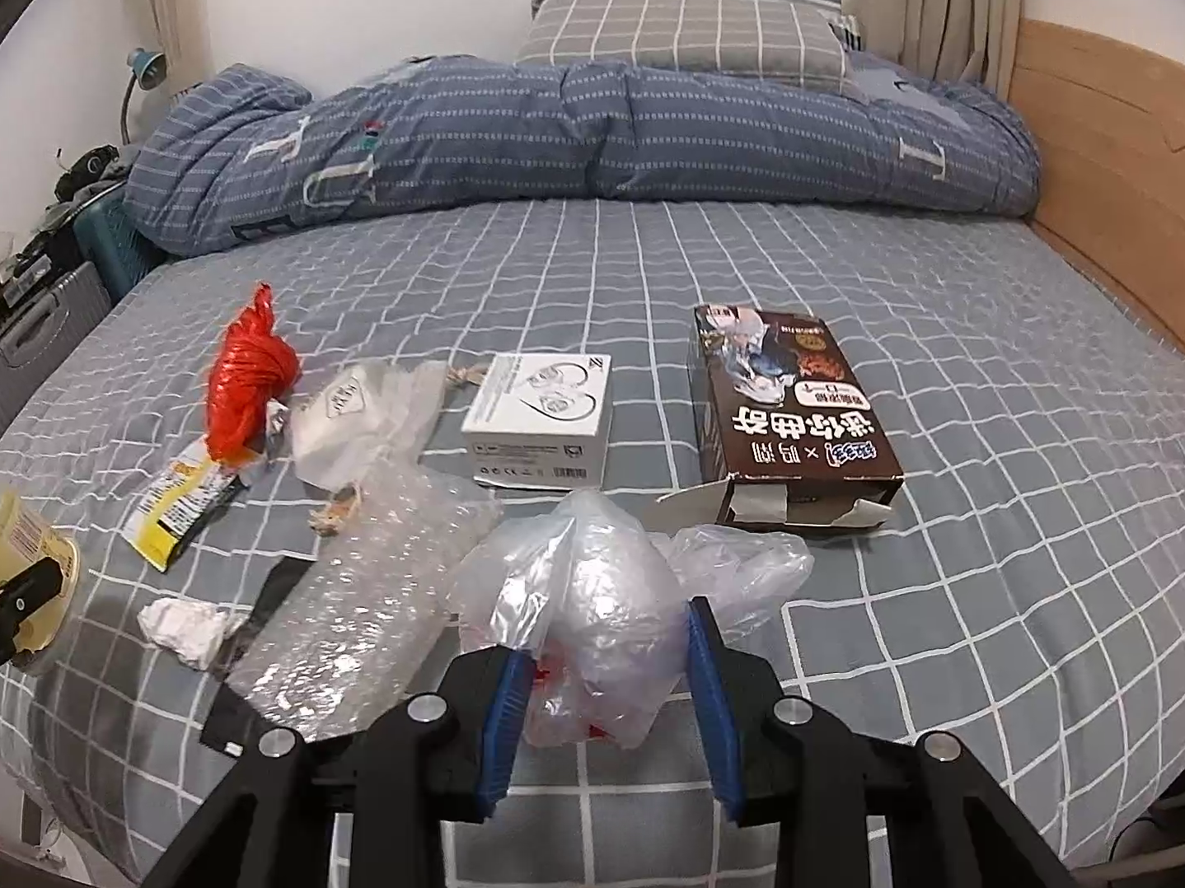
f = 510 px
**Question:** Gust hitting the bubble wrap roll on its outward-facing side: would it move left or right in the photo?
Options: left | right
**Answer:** right

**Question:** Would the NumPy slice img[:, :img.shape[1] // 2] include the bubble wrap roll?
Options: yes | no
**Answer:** yes

